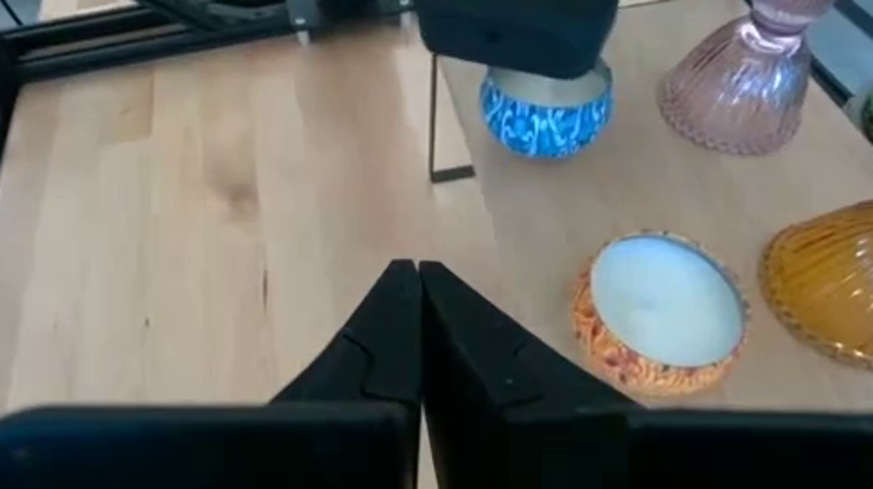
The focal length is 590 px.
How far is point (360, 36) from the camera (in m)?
0.597
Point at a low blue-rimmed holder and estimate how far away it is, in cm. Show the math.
Pixel: (546, 112)
Edges: (483, 116), (611, 107)
Apparent span = √((611 - 483)² + (116 - 107)²) = 128 px
True span ≈ 6.0 cm
Distance from the camera = focal length · true span / apparent span = 590 · 6.0 / 128 = 27.7 cm
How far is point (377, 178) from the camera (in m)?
0.488
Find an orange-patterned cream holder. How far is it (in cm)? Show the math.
Pixel: (659, 301)
Edges: (573, 313), (747, 313)
Apparent span = 747 - 573 = 174 px
True span ≈ 6.3 cm
Distance from the camera = focal length · true span / apparent span = 590 · 6.3 / 174 = 21.4 cm
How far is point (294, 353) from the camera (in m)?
0.404
